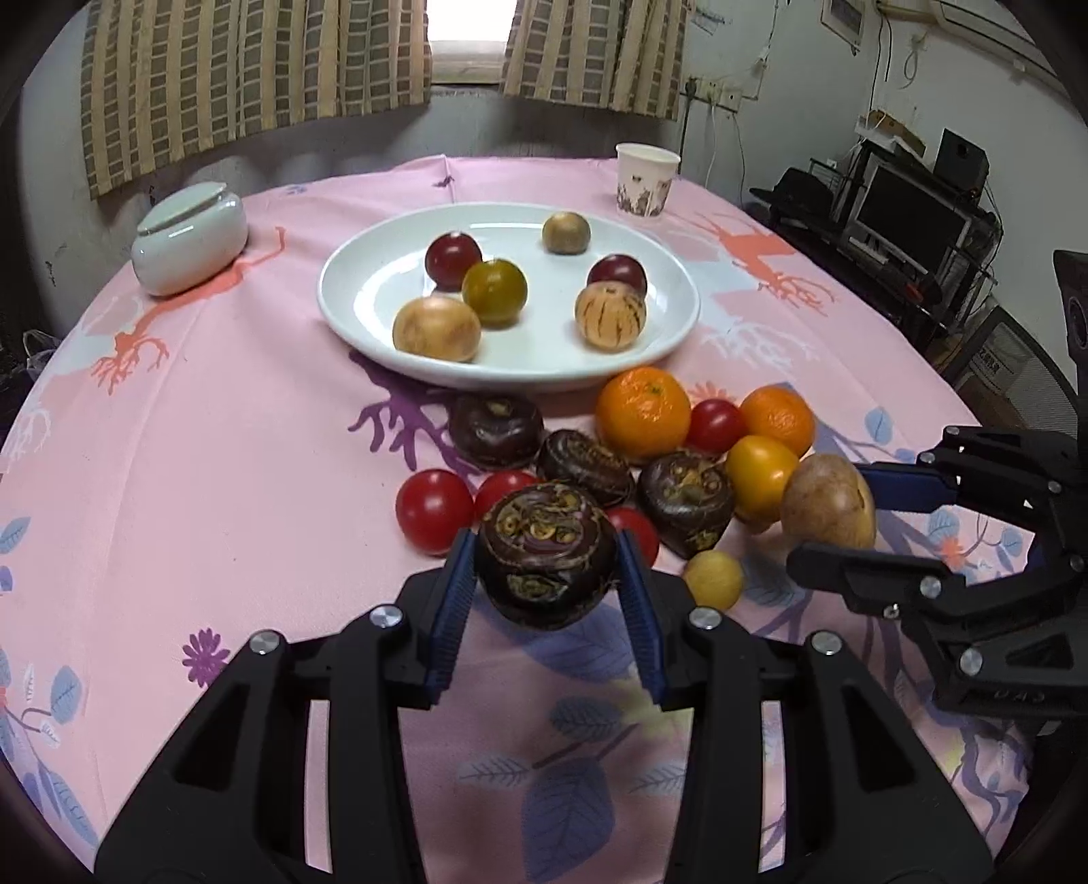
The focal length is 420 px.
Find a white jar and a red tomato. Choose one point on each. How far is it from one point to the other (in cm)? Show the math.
White jar: at (213, 234), depth ≈ 26.8 cm
Red tomato: at (436, 498), depth ≈ 14.8 cm
Offset in the image plane ≈ 34.4 cm
Depth offset = 26.8 - 14.8 = 12.0 cm
Total distance = sqrt(offset in the image plane^2 + depth offset^2) = sqrt(34.4^2 + 12.0^2) = 36.4 cm
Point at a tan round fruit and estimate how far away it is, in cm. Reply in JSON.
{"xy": [825, 498], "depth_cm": 10.5}
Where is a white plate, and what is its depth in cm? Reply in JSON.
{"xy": [375, 271], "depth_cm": 27.6}
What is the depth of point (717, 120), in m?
0.946
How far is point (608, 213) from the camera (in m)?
0.420
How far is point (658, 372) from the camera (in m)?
0.190
